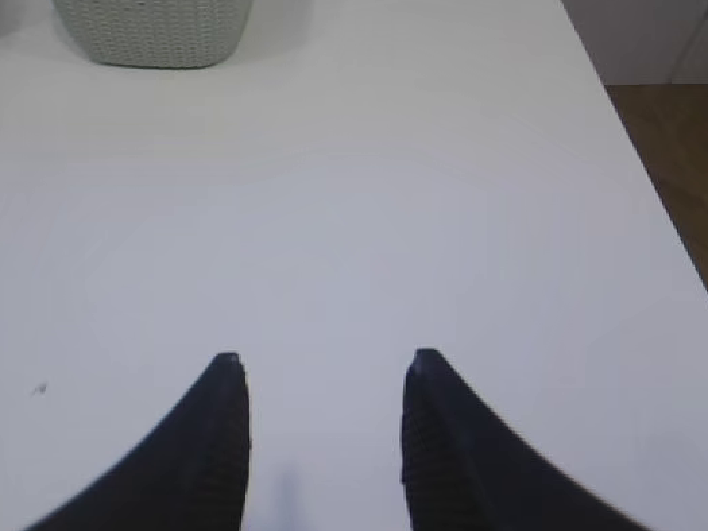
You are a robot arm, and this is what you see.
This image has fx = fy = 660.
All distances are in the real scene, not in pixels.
Can you measure pixel x=119, y=382 to pixel x=514, y=457?
roughly 31.5 centimeters
Can you measure pixel x=383, y=169 to pixel x=281, y=322?
roughly 14.4 centimeters
Can you measure pixel x=140, y=515 to pixel x=631, y=461?
roughly 33.4 centimeters
Tell me if pixel x=554, y=124 is nearer to the camera than 30 centimeters. True or false?
false
Camera distance of pixel x=383, y=169?
roughly 46.7 centimeters
How far off is pixel x=119, y=382 from whoever took this picture?
roughly 36.0 centimeters
